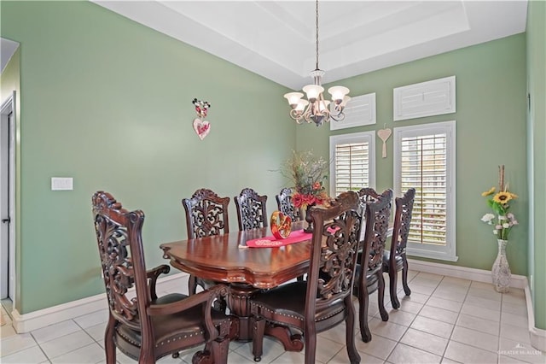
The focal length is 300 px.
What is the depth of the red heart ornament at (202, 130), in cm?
404.3
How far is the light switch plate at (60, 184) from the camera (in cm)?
280.0
